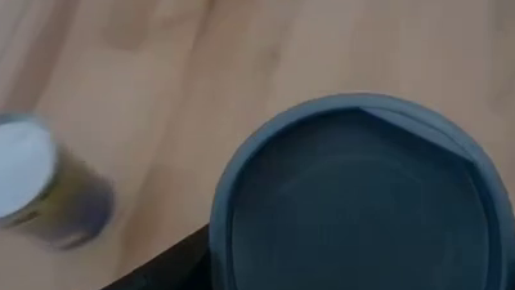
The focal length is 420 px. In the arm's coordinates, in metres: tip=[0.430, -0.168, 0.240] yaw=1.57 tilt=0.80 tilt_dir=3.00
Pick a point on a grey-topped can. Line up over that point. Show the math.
Grey-topped can: at (359, 239)
Going straight down, the gripper lands at: (359, 244)
Gap right in the image ≈ -0.003 m
Gap up in the image ≈ -0.002 m
Image right, in the arm's axes = (cos(yaw), sin(yaw)) = (cos(1.57), sin(1.57)) = (0.001, 1.000)
Image up, in the arm's axes = (-sin(yaw), cos(yaw)) = (-1.000, 0.001)
Move = gap right × image right + gap up × image up = -0.003 × (0.001, 1.000) + (-0.002) × (-1.000, 0.001) = (0.002, -0.003) m
Target = tip + move = (0.430, -0.168) + (0.002, -0.003) = (0.432, -0.171) m
Length of the move = √(0.002² + (-0.003)²) = 0.004 m
Lined up to begin with (within 0.02 m)? 0.004 < 0.02, so yes
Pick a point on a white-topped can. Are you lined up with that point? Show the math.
White-topped can: at (1, 174)
Going straight down, the gripper lands at: (359, 244)
Gap right in the image ≈ -0.183 m
Gap up in the image ≈ 0.074 m
Image right, in the arm's axes = (cos(yaw), sin(yaw)) = (cos(1.57), sin(1.57)) = (0.001, 1.000)
Image up, in the arm's axes = (-sin(yaw), cos(yaw)) = (-1.000, 0.001)
Move = gap right × image right + gap up × image up = -0.183 × (0.001, 1.000) + 0.074 × (-1.000, 0.001) = (-0.074, -0.183) m
Target = tip + move = (0.430, -0.168) + (-0.074, -0.183) = (0.356, -0.351) m
Length of the move = √((-0.074)² + (-0.183)²) = 0.197 m
Lined up (within 0.02 m)? 0.197 ≥ 0.02, so no
